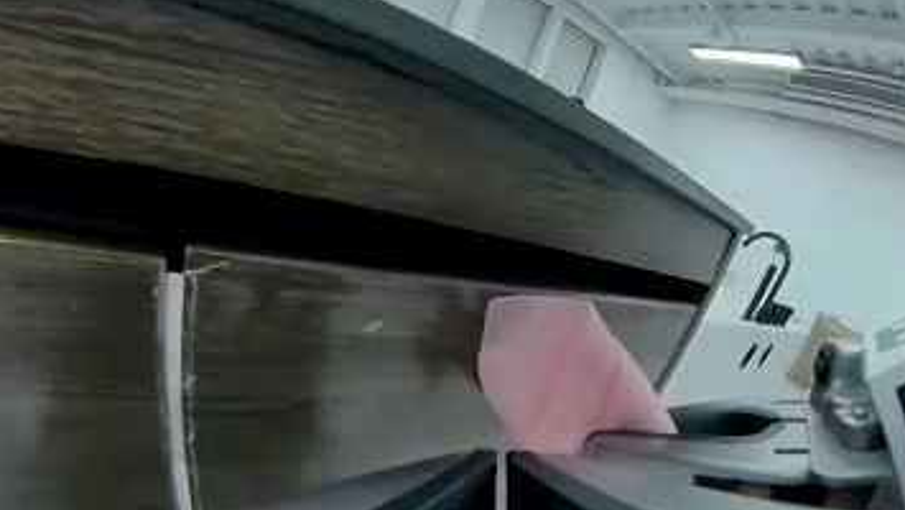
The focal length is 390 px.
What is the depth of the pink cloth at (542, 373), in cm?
19.8
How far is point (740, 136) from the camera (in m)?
4.088
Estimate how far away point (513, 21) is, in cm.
365.5
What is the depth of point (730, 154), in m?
4.194
